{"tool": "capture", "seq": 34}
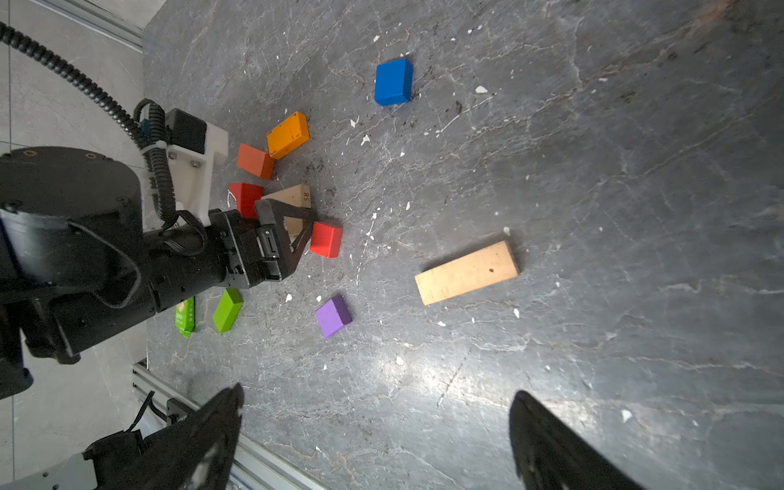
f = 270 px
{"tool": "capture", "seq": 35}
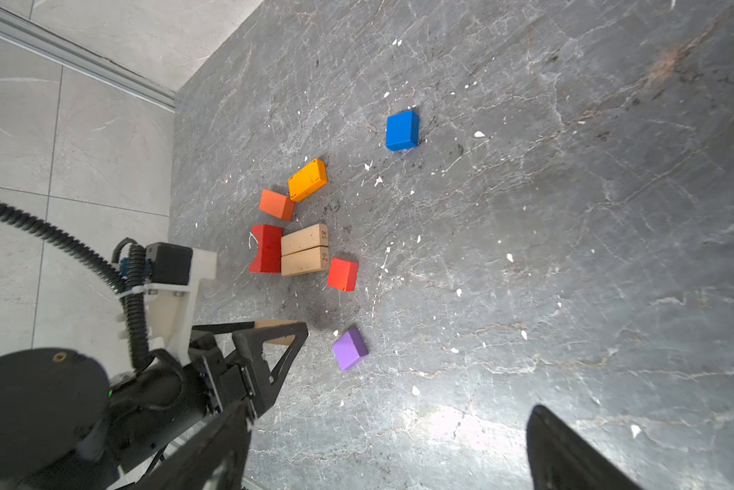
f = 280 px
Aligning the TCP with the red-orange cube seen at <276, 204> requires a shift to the left.
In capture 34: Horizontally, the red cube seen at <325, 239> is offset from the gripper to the left.
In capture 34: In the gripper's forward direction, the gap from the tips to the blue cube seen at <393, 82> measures 21.3 cm.
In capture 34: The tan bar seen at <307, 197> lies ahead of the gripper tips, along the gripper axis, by 24.3 cm.
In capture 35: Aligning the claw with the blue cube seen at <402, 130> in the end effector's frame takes 1.7 cm to the right and 6.4 cm up.
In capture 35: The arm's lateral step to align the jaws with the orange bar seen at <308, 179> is 9.7 cm to the left.
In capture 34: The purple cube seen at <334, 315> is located 19.1 cm from the end effector's fingertips.
